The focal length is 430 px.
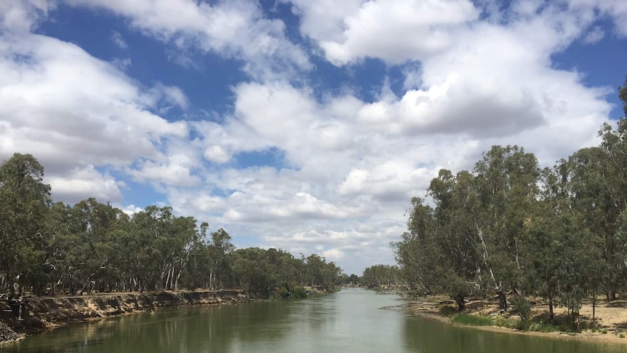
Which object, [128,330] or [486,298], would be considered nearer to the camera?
[128,330]

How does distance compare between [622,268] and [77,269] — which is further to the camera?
[77,269]

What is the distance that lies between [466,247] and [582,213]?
14810 millimetres

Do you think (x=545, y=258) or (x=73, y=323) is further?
(x=73, y=323)

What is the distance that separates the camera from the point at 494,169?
5969 centimetres

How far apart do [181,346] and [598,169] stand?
168 feet

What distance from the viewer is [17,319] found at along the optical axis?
45.2 meters

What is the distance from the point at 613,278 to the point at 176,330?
159 ft

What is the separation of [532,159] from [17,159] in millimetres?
68372

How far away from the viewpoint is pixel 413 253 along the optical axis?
68.6 m

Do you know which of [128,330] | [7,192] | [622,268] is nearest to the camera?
[7,192]

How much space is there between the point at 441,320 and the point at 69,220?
6139cm

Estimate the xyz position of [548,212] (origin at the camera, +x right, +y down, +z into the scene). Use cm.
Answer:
(2650, 410, 4875)

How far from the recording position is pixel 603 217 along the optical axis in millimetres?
51688

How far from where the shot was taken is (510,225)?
48.3 metres

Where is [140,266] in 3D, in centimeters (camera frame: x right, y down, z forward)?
(-3190, 1652, 7994)

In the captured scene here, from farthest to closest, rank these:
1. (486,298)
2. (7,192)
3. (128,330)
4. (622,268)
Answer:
(486,298)
(128,330)
(622,268)
(7,192)

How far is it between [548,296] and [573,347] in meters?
7.60

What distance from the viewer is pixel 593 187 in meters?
51.8

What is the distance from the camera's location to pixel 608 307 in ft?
146

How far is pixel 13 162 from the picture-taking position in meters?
42.7

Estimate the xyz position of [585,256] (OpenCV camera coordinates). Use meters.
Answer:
(23.81, 6.99, 37.84)

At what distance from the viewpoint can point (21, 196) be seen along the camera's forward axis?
141ft
